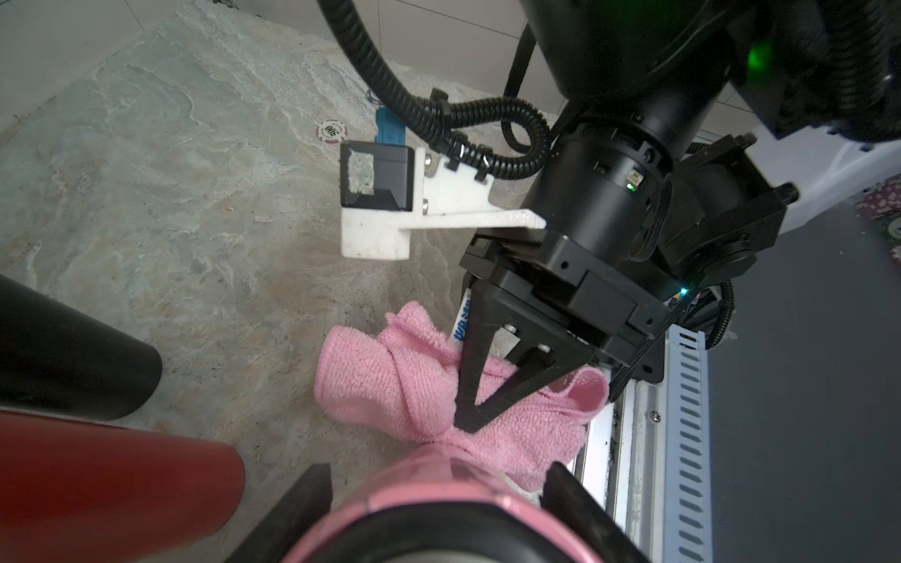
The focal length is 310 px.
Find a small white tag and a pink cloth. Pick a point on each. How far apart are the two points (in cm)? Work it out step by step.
Small white tag: pixel (458, 333), depth ~ 17.4 cm
Pink cloth: pixel (386, 380), depth ~ 15.7 cm
Difference in the image plane ~ 4.2 cm
Depth difference = 17.4 - 15.7 = 1.7 cm
Total distance = sqrt(difference in the image plane**2 + depth difference**2) = sqrt(4.2**2 + 1.7**2) = 4.5 cm
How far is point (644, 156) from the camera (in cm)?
14.0
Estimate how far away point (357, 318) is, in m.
0.316
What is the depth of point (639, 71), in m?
0.118
